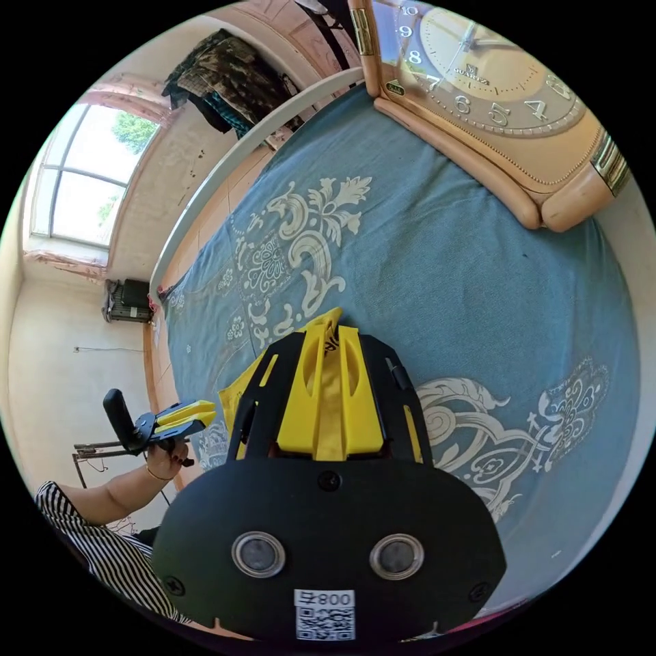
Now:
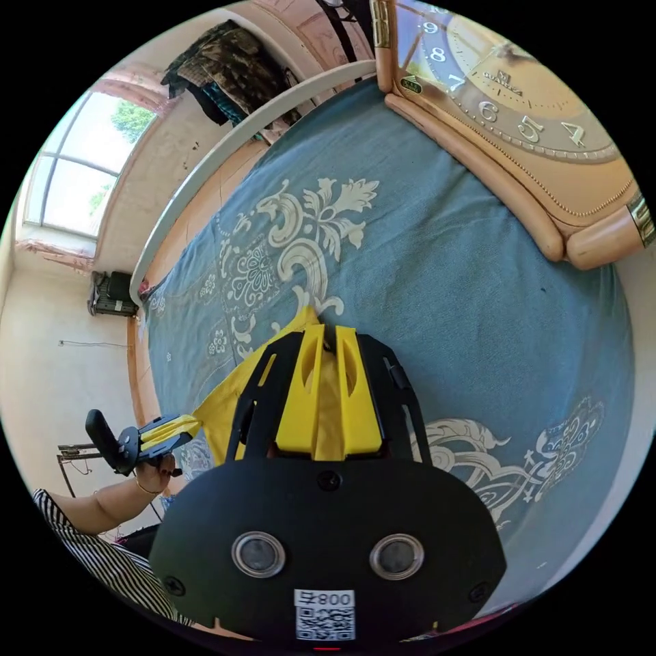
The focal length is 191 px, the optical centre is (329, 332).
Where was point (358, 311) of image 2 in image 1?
[357, 286]
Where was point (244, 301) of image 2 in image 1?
[260, 289]
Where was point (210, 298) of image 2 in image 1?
[228, 289]
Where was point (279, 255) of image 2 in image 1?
[289, 246]
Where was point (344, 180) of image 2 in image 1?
[342, 178]
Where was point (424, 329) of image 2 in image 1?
[415, 297]
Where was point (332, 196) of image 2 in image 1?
[332, 193]
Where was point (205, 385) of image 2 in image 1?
[223, 368]
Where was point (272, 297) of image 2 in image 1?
[284, 282]
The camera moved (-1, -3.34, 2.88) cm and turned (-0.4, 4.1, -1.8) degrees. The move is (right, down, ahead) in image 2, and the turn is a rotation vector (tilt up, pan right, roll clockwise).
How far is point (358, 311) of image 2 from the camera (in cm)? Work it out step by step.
In image 1: (357, 286)
Lens distortion: small
With the camera's turn undone = (357, 286) rotated by (0.4, -4.1, 1.8) degrees = (345, 286)
Parallax in y = 286 − 311 = -25 px
Pixels from centre = 286 − 332 = -46 px
Depth = (focal length × move down − pixels from centre × move ahead) ÷ parallax = (191 × (-3.34) − (-46) × 2.88) ÷ (-25) = (-637.94 − (-132.48)) ÷ (-25) = -505.46 ÷ (-25) = 20.2 cm
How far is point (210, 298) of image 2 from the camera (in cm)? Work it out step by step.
In image 1: (228, 289)
Lens distortion: too large to triangulate
Depth ≈ 30.9 cm
